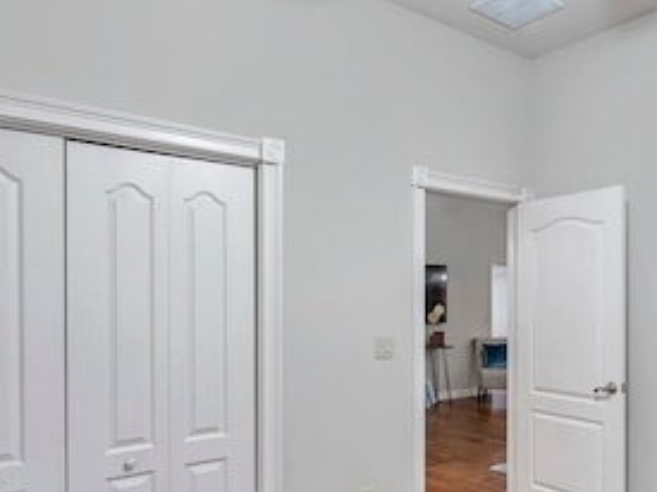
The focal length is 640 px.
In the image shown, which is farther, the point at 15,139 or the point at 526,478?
the point at 526,478

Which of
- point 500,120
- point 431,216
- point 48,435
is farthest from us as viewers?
point 431,216

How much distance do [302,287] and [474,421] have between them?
189 inches

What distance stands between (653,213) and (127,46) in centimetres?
272

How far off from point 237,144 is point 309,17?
79cm

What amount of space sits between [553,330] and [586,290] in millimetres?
351

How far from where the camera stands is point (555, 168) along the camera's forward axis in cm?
398

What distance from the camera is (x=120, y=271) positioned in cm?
279

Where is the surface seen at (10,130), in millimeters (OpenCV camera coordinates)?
(-1114, -405, 2646)

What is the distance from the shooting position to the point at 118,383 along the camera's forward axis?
275 cm

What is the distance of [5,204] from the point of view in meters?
2.61

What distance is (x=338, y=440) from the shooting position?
3.22 meters

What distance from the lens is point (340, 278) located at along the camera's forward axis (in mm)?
3296

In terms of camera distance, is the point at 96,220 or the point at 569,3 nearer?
the point at 96,220

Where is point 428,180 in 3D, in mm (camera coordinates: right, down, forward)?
(598, -365, 3631)

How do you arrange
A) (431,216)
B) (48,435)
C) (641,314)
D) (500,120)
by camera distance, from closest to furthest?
1. (48,435)
2. (641,314)
3. (500,120)
4. (431,216)

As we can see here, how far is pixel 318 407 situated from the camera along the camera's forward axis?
10.4ft

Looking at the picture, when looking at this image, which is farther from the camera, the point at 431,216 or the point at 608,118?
the point at 431,216

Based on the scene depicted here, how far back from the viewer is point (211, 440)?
2.92 m

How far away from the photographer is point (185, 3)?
3.03m

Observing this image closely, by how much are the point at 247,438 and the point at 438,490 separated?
2120 mm

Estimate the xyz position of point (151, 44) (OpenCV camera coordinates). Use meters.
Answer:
(-0.69, -0.82, 2.93)

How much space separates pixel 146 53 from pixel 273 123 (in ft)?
1.94
